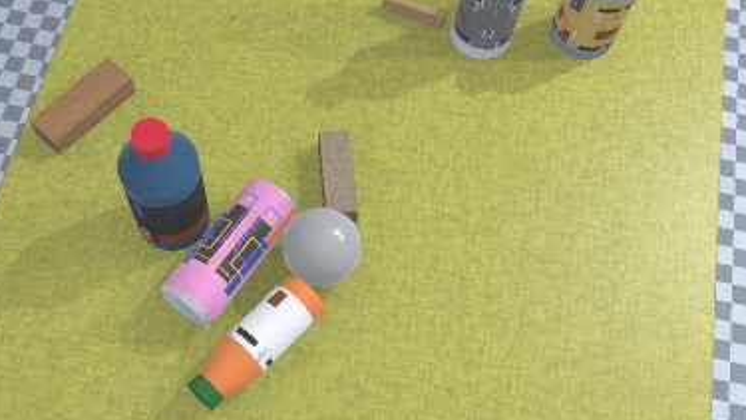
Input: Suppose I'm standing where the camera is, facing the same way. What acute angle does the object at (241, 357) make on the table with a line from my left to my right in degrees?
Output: ~49 deg.
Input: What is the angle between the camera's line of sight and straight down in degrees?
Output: ~27 deg.
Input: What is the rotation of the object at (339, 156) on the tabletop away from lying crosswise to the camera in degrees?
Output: ~84 deg.
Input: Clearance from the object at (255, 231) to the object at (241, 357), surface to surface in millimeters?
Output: ~17 millimetres.
